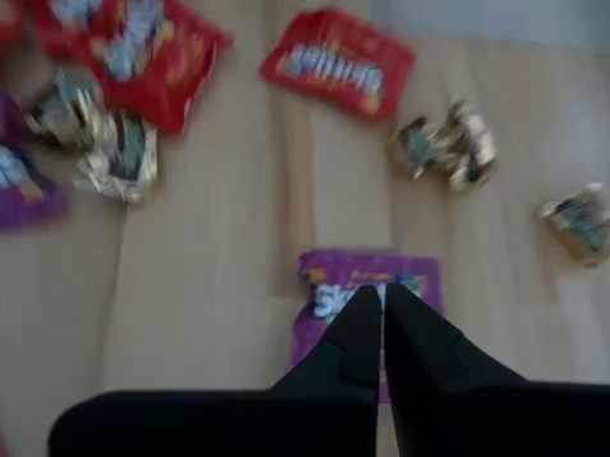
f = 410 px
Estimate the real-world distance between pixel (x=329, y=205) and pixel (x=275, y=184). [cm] Roughly 3.1 centimetres.
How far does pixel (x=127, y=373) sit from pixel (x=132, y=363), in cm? Estimated: 0.4 centimetres.
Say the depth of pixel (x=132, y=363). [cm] Depth: 17.9 centimetres.
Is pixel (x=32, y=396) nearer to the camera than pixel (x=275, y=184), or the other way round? Looks like pixel (x=32, y=396).
